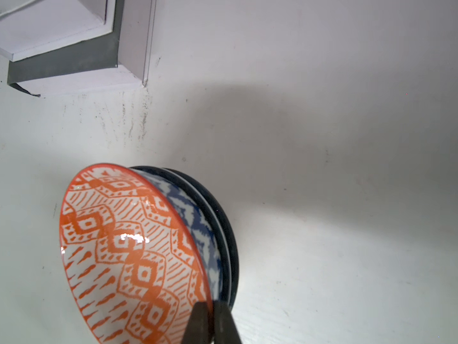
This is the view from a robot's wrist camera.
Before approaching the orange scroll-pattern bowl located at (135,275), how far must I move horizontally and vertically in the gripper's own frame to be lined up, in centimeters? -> 5.2 cm left, then 3.3 cm down
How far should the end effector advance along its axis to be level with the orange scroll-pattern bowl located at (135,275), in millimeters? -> About 51 mm
